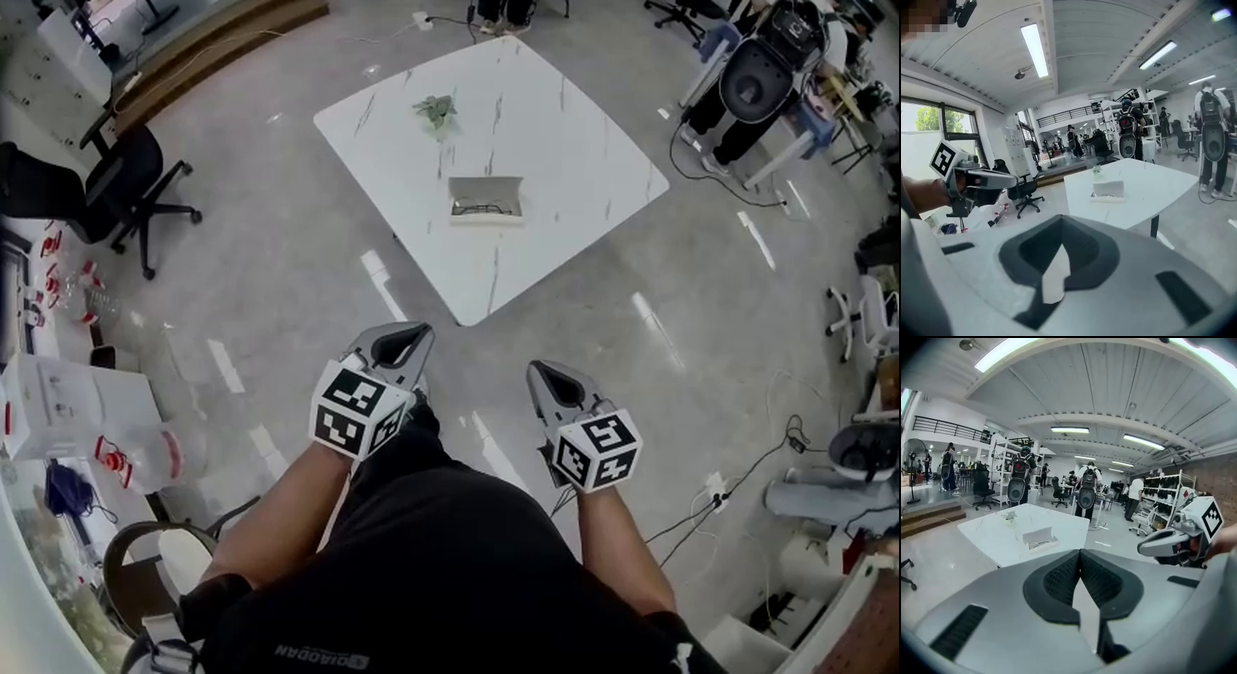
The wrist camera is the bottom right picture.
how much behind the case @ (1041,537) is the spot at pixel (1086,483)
Around 1.54 m
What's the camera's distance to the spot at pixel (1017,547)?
Around 0.42 m
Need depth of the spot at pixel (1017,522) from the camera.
Around 0.64 m
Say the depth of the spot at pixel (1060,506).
Around 3.84 m
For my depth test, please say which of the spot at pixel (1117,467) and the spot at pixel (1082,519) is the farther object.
The spot at pixel (1117,467)
